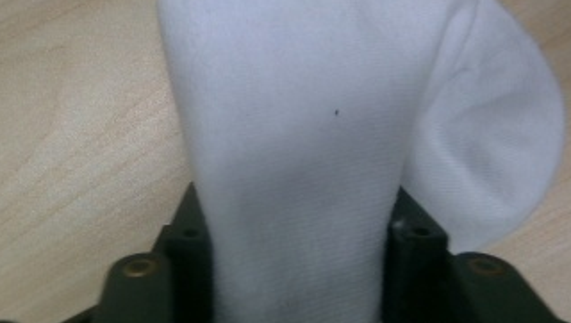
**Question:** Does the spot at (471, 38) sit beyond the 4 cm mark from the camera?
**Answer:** yes

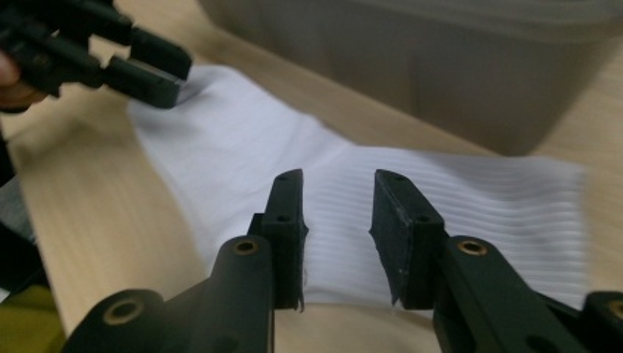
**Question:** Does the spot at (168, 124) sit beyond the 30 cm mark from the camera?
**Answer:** no

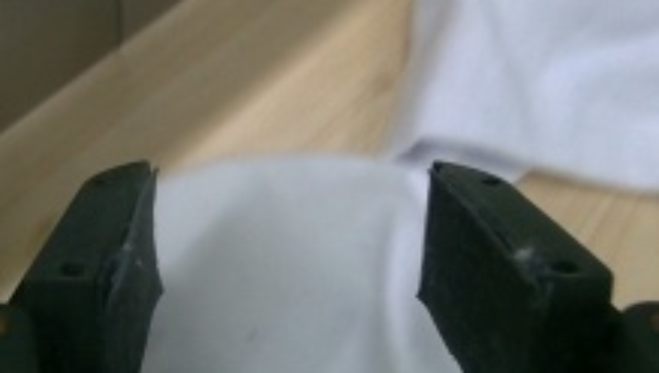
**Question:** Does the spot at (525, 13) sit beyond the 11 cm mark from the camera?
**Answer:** yes

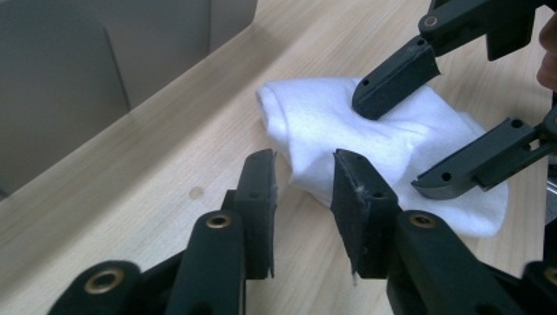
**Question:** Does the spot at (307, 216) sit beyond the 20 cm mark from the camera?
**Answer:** no

